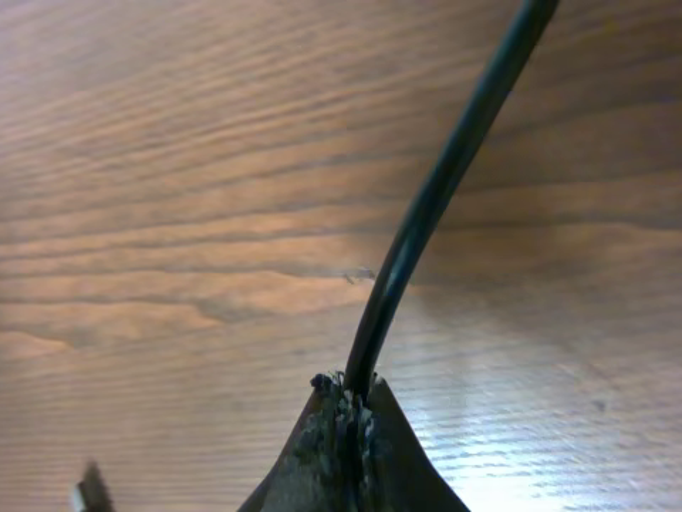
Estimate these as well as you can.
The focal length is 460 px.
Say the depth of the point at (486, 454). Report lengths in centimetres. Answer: About 16.7 centimetres.
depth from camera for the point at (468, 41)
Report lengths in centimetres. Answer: About 18.1 centimetres.
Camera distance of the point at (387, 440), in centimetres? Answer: About 6.7 centimetres.
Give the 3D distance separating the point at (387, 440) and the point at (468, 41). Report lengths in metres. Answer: About 0.166 metres.
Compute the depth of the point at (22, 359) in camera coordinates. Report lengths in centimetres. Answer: About 24.3 centimetres.
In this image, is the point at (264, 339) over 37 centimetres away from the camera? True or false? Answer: False.
